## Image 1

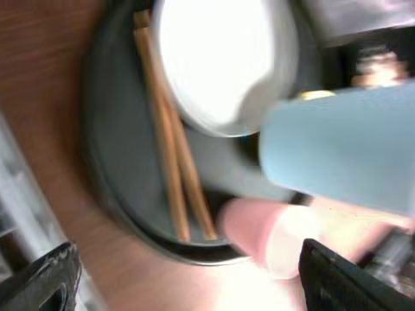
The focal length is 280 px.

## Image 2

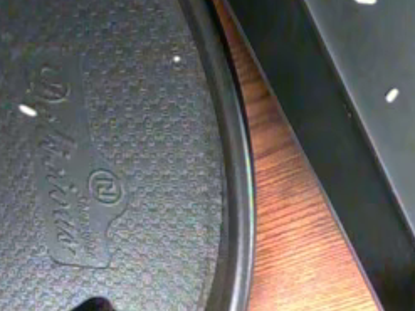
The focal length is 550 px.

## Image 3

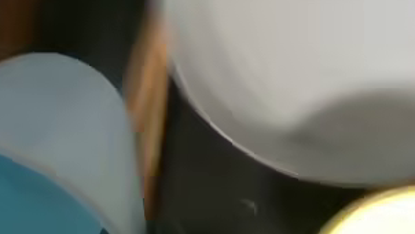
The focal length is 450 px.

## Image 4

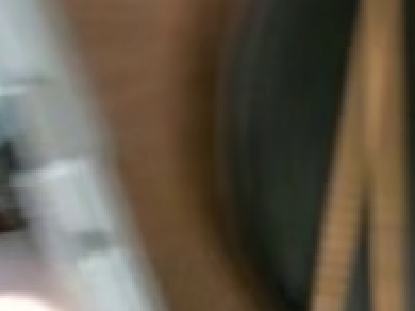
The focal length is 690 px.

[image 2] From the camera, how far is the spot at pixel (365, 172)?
Around 16.7 cm
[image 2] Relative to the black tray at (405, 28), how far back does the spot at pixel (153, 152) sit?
Around 4.0 cm
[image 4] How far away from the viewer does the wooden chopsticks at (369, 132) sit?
Around 34.8 cm
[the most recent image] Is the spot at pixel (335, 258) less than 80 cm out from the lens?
Yep
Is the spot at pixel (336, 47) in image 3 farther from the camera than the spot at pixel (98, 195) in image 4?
Nope
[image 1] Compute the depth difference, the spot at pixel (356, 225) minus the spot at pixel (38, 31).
Around 30.9 cm
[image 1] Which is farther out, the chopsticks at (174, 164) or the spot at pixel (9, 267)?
The chopsticks at (174, 164)
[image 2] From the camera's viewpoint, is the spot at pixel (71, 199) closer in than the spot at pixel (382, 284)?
Nope
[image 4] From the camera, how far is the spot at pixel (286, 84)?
Around 34.9 cm
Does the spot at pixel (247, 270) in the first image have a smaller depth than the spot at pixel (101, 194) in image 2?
Nope
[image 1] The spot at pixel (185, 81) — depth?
Around 29.2 cm
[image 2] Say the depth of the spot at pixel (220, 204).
Around 19.3 cm
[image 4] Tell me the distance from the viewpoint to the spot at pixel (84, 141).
Around 32.4 cm
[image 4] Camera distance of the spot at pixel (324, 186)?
Around 35.3 cm
